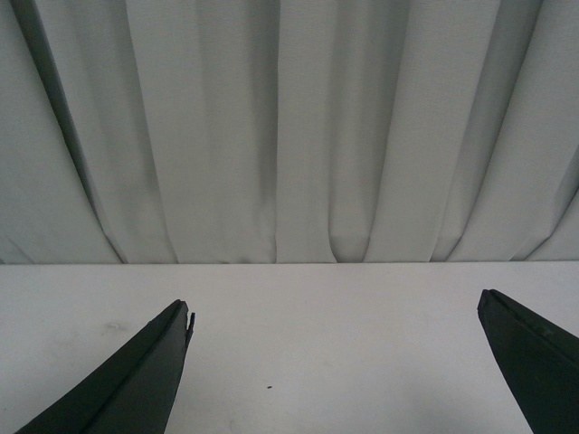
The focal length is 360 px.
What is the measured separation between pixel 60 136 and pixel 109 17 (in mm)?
156

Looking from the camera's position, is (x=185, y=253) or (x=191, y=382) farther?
(x=185, y=253)

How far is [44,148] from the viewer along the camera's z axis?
1.384 ft

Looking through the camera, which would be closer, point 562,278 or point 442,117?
point 442,117

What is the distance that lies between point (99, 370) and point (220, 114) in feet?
1.146

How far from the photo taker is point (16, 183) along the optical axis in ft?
1.477

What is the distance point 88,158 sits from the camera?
0.427m

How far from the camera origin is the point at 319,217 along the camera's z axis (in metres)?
0.475

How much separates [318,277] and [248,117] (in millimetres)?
245

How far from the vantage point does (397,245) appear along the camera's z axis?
51.1 cm

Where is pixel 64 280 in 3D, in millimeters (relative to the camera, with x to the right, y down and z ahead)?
(-325, 86, 515)

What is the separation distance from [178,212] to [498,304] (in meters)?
0.424

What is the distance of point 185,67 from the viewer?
0.354 m

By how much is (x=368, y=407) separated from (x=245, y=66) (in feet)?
1.173

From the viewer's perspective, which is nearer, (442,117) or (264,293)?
(442,117)

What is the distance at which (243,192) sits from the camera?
0.449 metres

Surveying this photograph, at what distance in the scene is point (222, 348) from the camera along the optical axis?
0.411m

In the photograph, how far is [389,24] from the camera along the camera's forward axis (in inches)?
13.82

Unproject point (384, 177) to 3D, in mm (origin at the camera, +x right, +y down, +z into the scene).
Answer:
(113, -53, 432)

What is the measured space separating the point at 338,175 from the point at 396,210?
9.0cm

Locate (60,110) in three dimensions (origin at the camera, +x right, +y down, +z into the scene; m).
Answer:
(-0.263, -0.127, 0.409)
